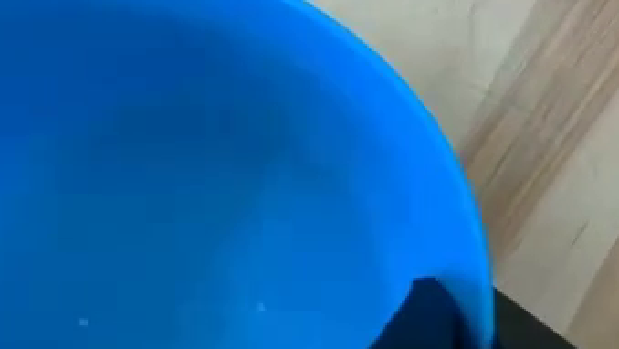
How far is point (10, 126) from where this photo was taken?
12.1 centimetres

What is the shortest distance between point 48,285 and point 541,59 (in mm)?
116

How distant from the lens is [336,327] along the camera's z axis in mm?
128

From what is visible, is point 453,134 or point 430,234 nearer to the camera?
point 430,234

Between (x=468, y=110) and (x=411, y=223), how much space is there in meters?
0.04

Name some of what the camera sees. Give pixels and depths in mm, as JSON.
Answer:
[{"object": "blue mini bowl", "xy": [137, 220], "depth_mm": 131}]

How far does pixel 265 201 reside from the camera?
0.13 m

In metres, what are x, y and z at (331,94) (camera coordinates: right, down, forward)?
(0.004, -0.014, 0.103)

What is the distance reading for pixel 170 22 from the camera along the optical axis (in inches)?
4.03

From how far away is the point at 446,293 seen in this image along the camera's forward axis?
0.10 metres

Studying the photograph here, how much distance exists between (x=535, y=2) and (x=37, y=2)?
9.4 centimetres

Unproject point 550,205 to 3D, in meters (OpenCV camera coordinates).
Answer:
(0.056, 0.007, 0.129)

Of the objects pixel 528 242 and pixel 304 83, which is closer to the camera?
pixel 304 83

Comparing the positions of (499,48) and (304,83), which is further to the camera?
(499,48)

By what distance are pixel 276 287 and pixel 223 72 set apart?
0.155 ft

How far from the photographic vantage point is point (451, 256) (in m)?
0.09

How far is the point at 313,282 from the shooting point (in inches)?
5.04

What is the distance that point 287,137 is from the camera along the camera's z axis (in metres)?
0.12
